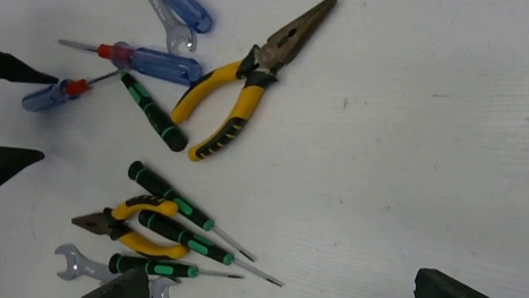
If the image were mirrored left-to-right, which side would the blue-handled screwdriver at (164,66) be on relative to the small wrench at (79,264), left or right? Left.
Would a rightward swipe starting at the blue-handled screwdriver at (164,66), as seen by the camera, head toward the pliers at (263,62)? Yes.
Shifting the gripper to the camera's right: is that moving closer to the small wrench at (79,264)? No.
